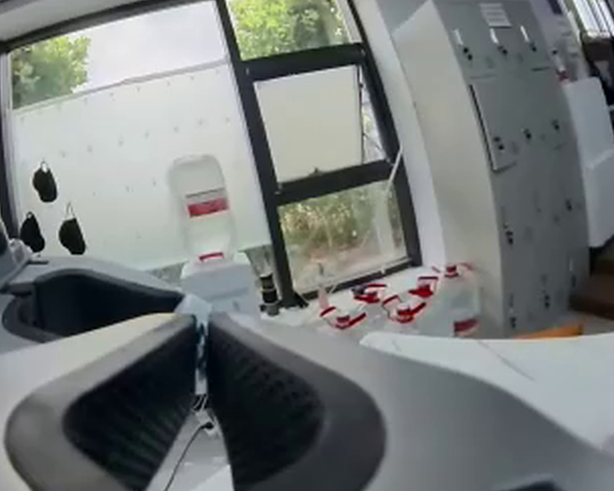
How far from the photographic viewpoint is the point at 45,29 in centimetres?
120.4

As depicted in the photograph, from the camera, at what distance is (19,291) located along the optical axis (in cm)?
12.7

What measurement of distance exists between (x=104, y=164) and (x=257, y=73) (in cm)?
117.7

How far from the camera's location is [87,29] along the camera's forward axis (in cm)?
134.8

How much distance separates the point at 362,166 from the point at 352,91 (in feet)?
1.756

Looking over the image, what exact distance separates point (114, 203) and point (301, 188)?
1206 millimetres

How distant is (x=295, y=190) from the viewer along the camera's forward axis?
6.287ft

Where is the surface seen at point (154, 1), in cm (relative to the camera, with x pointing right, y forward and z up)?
(-94.7, 143.7, 165.1)

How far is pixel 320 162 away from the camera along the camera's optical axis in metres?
2.009

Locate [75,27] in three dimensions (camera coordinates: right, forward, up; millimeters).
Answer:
(-1512, 1292, 1457)

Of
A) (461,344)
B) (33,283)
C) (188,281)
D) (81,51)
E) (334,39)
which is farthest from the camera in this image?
(334,39)

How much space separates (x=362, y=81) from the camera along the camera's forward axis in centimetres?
201.3

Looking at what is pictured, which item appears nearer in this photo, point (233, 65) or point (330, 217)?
point (233, 65)

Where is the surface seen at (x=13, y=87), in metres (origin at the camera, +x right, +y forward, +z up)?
(-1.989, 1.241, 1.009)

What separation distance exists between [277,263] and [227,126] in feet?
3.036

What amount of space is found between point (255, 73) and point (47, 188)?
1594 millimetres

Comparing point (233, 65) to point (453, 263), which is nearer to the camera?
point (233, 65)

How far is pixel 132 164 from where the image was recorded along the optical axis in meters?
1.626

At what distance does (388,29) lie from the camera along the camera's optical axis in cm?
166.3

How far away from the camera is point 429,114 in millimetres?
1684

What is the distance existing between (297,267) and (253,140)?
871 millimetres

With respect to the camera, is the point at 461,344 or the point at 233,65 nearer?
the point at 461,344

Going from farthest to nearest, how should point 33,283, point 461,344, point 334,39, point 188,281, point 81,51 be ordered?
point 334,39 → point 81,51 → point 188,281 → point 461,344 → point 33,283
